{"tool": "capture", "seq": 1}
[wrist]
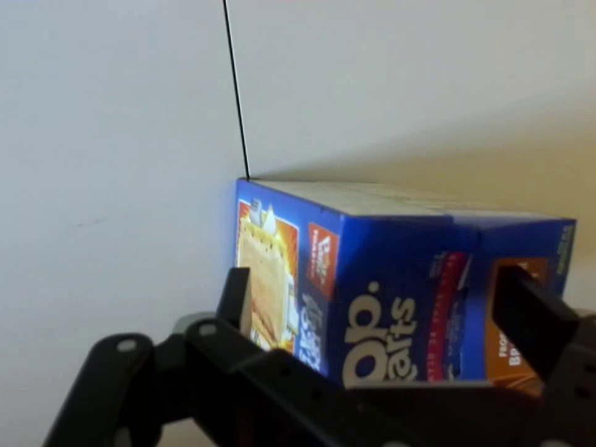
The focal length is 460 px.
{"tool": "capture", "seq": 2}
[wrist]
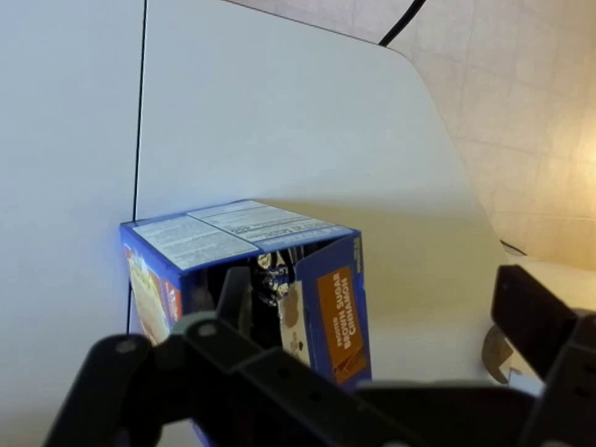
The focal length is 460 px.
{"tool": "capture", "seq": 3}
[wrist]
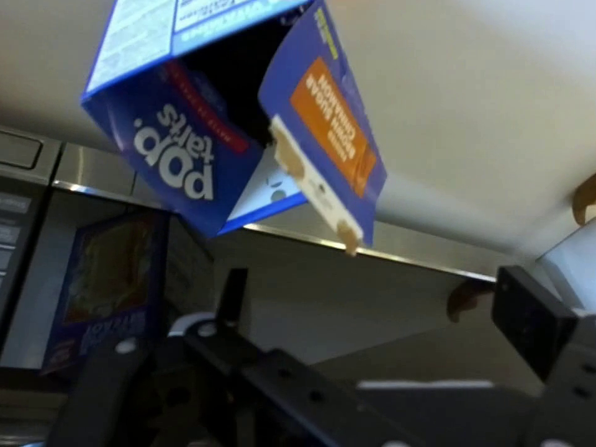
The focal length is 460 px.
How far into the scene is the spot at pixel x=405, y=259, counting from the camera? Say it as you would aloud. forty-four centimetres
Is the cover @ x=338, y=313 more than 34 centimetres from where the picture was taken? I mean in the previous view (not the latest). no
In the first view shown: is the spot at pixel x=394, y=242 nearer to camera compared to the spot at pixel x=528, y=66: yes
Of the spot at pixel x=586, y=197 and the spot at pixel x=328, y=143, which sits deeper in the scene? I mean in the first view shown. the spot at pixel x=586, y=197
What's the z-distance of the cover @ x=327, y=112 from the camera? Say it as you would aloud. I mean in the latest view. seventeen centimetres
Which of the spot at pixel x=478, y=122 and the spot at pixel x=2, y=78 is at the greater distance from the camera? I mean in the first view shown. the spot at pixel x=478, y=122
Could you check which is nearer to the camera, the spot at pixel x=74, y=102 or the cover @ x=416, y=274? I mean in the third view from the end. the cover @ x=416, y=274
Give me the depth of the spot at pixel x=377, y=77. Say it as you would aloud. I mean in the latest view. thirty-two centimetres
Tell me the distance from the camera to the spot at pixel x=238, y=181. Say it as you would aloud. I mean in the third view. twenty-four centimetres
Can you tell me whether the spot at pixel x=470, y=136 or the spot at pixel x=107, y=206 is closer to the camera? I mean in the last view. the spot at pixel x=107, y=206
